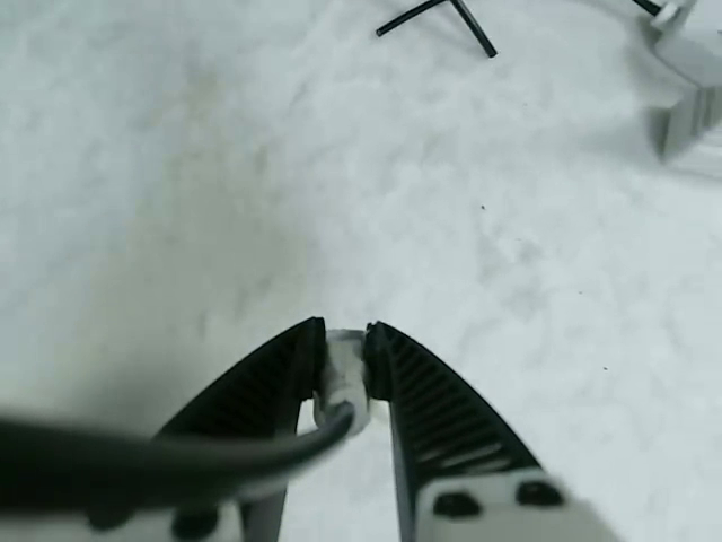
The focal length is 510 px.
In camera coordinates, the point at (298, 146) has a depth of 0.210 meters.
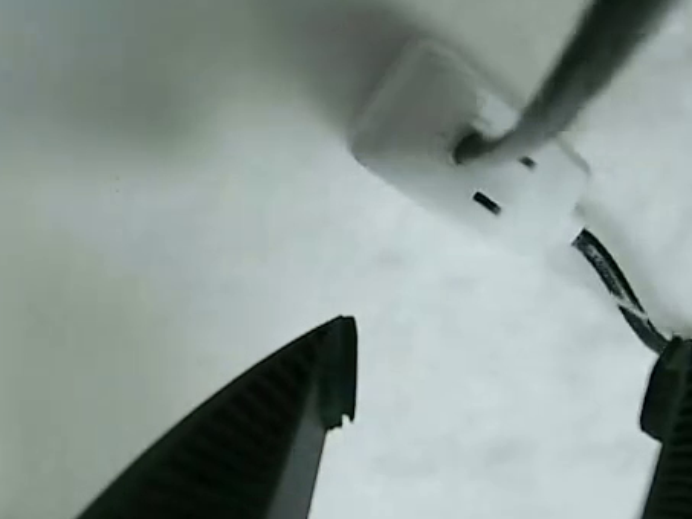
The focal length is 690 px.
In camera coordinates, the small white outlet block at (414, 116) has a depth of 0.162 meters.
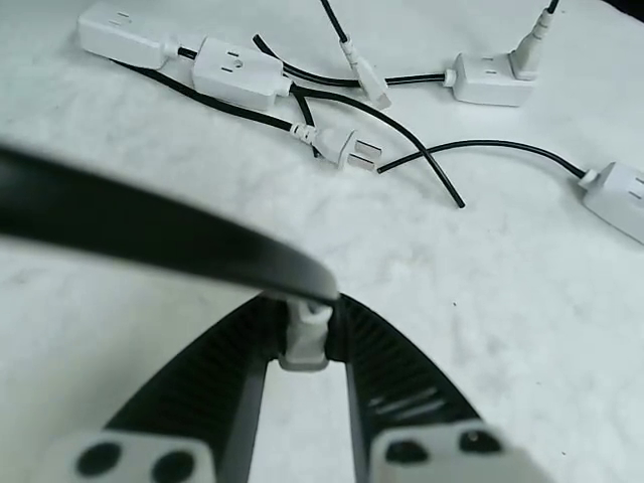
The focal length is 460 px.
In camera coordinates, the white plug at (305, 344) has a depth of 0.121 meters.
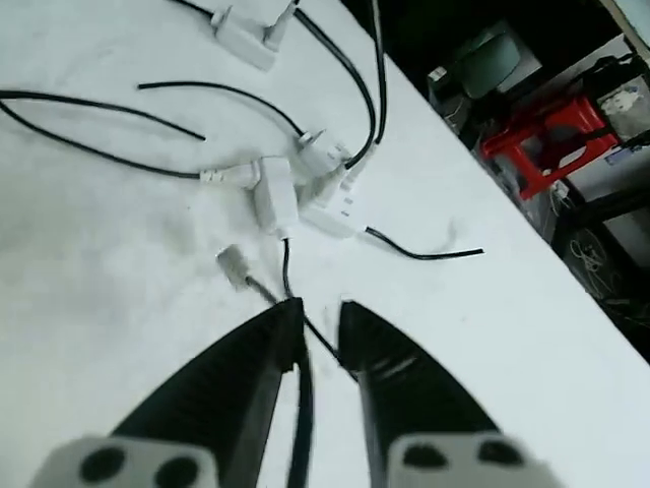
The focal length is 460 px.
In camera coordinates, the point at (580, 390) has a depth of 0.483 meters.
